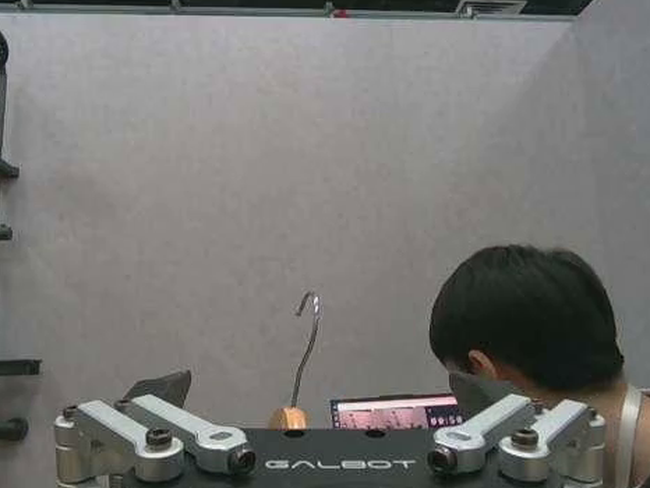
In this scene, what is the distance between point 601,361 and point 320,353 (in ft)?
2.883

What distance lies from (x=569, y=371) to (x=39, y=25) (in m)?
1.621

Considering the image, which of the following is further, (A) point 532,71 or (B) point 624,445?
(A) point 532,71

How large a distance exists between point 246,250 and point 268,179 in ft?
0.727

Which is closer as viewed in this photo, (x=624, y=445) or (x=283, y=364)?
(x=624, y=445)

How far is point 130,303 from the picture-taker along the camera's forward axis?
1278 mm

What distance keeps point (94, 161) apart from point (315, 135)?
65.0 centimetres

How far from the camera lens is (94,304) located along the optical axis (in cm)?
126.3

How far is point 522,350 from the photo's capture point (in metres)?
0.522

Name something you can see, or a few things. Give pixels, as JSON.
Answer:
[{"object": "light wooden hanger", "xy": [288, 416]}]

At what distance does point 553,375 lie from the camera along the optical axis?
0.514 metres

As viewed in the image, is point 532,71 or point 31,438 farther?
point 532,71

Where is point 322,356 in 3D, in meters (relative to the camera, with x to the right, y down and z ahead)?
(-0.006, 0.307, 1.313)

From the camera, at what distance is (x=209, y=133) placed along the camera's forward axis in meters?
1.412

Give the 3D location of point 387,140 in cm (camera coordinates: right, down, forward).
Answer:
(18.9, -31.8, 149.6)

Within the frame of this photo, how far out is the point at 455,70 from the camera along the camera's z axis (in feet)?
5.213

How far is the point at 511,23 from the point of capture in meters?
1.573

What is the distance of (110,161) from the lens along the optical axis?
135.1 cm
